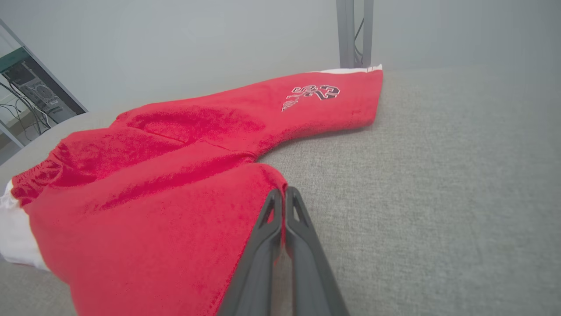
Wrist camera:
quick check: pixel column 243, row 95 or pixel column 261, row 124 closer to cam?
pixel column 261, row 124

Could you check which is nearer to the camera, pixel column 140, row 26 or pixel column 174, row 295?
pixel column 174, row 295

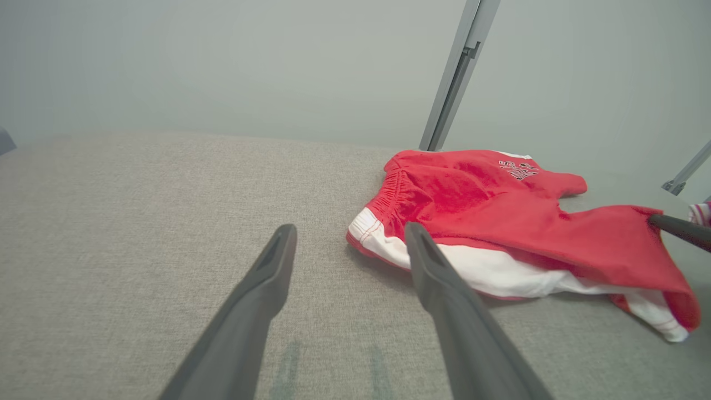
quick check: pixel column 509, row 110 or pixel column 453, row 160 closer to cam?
pixel column 453, row 160

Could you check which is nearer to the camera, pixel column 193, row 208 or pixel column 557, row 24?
pixel column 193, row 208

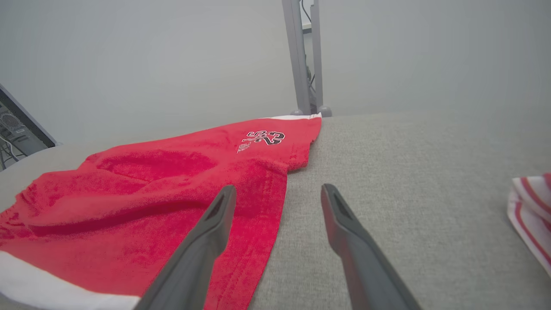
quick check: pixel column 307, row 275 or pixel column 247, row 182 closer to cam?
pixel column 307, row 275

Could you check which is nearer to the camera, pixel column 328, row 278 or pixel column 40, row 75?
pixel column 328, row 278

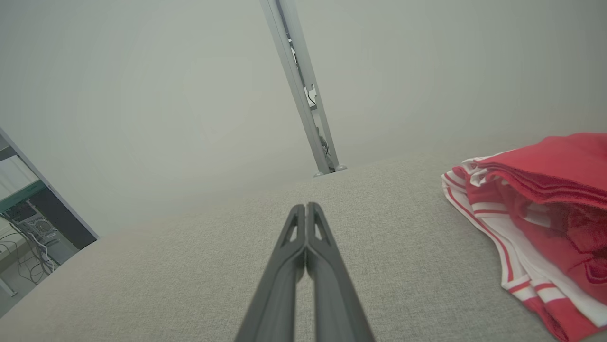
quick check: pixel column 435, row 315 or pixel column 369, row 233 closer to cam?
pixel column 435, row 315

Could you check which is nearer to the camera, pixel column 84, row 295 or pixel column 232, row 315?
pixel column 232, row 315

